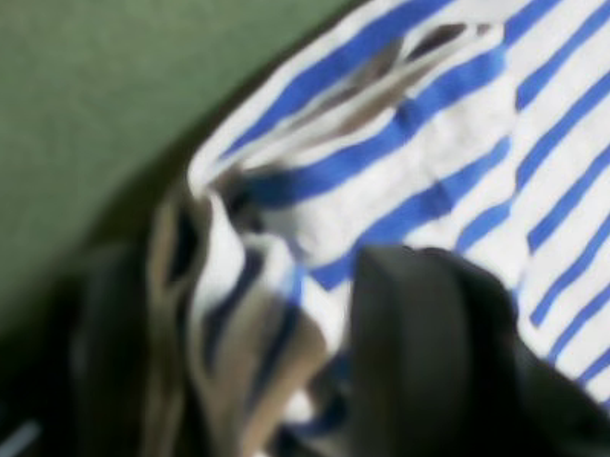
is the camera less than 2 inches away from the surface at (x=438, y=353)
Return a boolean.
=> false
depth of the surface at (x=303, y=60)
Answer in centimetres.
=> 17 centimetres
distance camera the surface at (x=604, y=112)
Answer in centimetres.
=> 22 centimetres
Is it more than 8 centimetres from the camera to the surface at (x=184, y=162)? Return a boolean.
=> true
